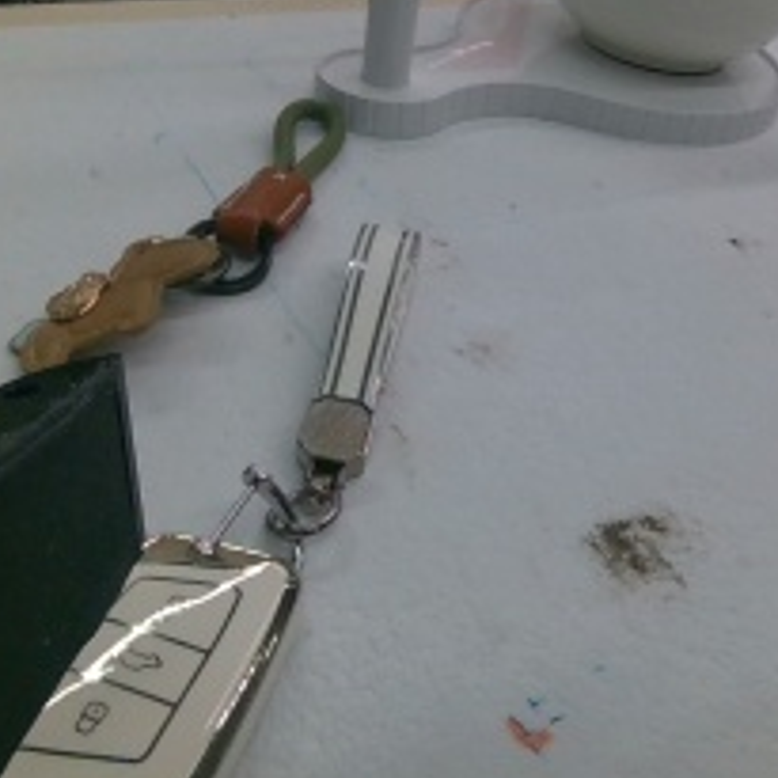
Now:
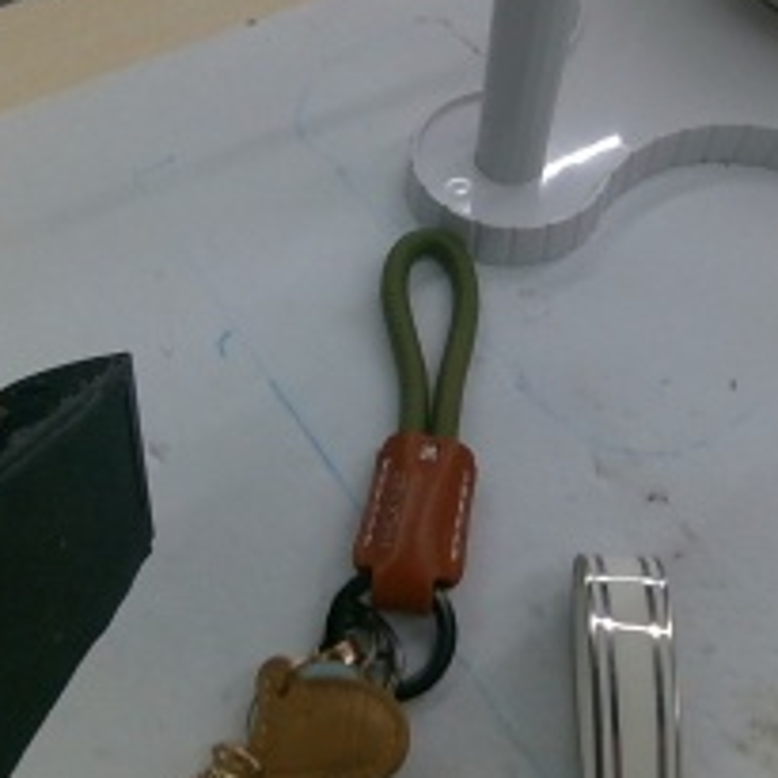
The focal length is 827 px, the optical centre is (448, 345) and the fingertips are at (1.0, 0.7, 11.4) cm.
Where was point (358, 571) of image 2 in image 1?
[212, 221]
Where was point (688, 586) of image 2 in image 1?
[445, 282]
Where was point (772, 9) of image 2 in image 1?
[599, 52]
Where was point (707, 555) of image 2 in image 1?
[466, 270]
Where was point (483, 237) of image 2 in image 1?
[356, 114]
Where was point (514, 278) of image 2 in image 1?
[373, 142]
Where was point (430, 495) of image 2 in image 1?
[274, 192]
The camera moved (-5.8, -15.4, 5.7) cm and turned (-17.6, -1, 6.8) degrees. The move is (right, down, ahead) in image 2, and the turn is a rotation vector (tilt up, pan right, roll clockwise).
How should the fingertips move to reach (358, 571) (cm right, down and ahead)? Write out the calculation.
Match in image 1: (212, 221)
Lens distortion: small
Corrected for the turn = (212, 221) rotated by (17.6, 1, -6.8) degrees = (176, -26)
Shift in y = -26 - 571 = -597 px
Pixels from centre = -26 - 345 = -371 px
Depth = (focal length * move down - pixels from centre * move ahead) / shift = (827 * (-15.4) - (-371) * 5.7) / (-597) = (-12735.8 - (-2114.7)) / (-597) = -10621.1 / (-597) = 17.8 cm
Right of the camera = (x - centre x) * depth / focal length = (358 - 448) * 17.8 / 827 = -1.9 cm
Down from the camera = (y - centre y) * depth / focal length = (571 - 345) * 17.8 / 827 = 4.9 cm
From the fingertips = (right, down, depth) - fingertips = (-1.9, 4.9, 17.8) - (1.0, 0.7, 11.4) = (-2.9, 4.2, 6.4) cm
If I closed now, would that point be between the fingertips? no
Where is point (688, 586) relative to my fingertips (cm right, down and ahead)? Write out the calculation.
Match in image 1: (445, 282)
Lens distortion: small
Corrected for the turn = (445, 282) rotated by (17.6, 1, -6.8) degrees = (436, 12)
Shift in y = 12 - 586 = -574 px
Pixels from centre = 12 - 345 = -333 px
Depth = (focal length * move down - pixels from centre * move ahead) / shift = (827 * (-15.4) - (-333) * 5.7) / (-574) = (-12735.8 - (-1898.1)) / (-574) = -10837.7 / (-574) = 18.9 cm
Right of the camera = (x - centre x) * depth / focal length = (688 - 448) * 18.9 / 827 = 5.5 cm
Down from the camera = (y - centre y) * depth / focal length = (586 - 345) * 18.9 / 827 = 5.5 cm
From the fingertips = (right, down, depth) - fingertips = (5.5, 5.5, 18.9) - (1.0, 0.7, 11.4) = (4.5, 4.8, 7.5) cm
If I closed now, would that point be between the fingertips? no
